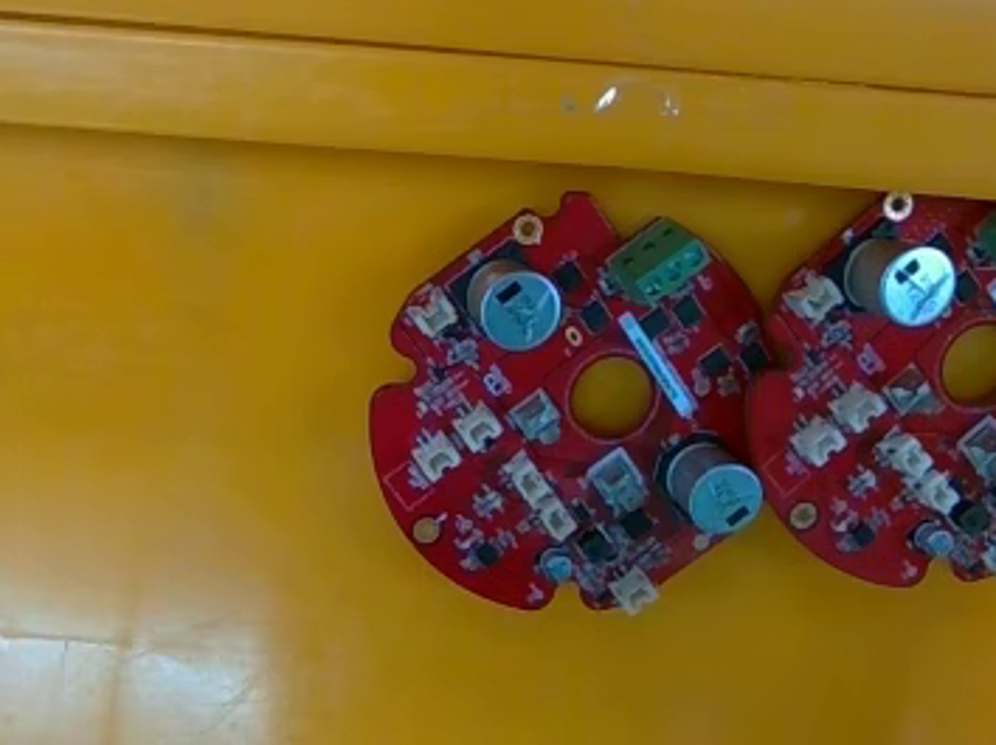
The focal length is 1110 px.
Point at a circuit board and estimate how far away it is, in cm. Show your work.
Pixel: (493, 470)
Endpoints: (557, 585), (580, 195)
Size in pixels = sqrt((580 - 557)**2 + (585 - 195)**2) = 391 px
Actual size ~ 8.8 cm
Distance from the camera = focal length * actual size / size in pixels = 1110 * 8.8 / 391 = 25.0 cm
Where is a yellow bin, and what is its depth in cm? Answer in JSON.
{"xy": [97, 12], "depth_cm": 16.0}
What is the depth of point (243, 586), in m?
0.268
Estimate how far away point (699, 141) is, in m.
0.166
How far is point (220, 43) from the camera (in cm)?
16.1
